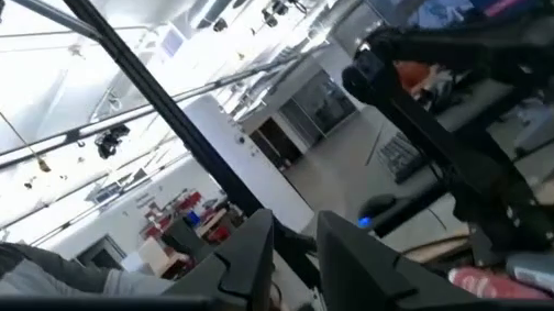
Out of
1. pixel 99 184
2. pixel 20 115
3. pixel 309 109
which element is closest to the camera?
pixel 20 115

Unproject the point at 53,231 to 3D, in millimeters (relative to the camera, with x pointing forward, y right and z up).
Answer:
(4598, -2994, -1014)

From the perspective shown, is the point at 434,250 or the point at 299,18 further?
the point at 299,18

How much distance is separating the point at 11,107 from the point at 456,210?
3656 mm

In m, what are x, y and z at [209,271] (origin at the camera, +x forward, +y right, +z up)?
(0.067, -0.013, -0.022)

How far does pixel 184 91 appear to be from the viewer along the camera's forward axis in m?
4.612

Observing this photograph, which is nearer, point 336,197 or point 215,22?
point 215,22

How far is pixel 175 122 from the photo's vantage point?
2.432 feet

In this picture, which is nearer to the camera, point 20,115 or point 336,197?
point 20,115

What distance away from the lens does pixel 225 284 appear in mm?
61

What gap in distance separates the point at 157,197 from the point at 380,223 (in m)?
4.644

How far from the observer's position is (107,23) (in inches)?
28.81

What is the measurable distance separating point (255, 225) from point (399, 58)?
54.1 cm

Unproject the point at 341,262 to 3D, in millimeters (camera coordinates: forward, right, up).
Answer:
(83, 15, -25)

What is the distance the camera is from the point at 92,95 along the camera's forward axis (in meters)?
3.904

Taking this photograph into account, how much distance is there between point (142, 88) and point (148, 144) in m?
4.613

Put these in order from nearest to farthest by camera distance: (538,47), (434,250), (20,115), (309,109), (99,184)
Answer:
(538,47)
(434,250)
(20,115)
(99,184)
(309,109)

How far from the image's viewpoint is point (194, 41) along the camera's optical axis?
12.504 feet

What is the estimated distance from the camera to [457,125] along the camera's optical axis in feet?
2.959

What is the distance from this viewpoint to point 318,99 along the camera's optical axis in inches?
213.44

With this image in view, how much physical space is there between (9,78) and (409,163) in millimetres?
3157

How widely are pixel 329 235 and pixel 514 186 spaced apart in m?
0.649

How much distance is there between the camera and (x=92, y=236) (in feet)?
15.429
